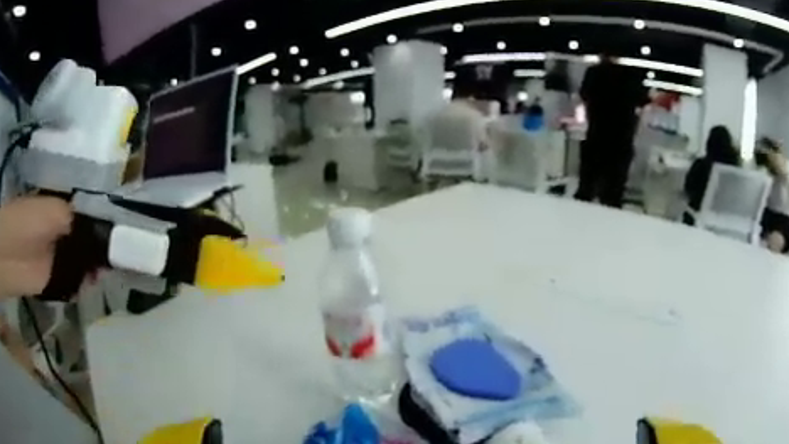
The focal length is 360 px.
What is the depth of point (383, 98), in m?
4.82
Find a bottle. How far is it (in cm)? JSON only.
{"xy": [361, 346], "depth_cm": 27.0}
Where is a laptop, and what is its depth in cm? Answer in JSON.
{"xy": [189, 115], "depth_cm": 60.0}
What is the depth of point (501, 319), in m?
0.43
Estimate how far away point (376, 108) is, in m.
4.89
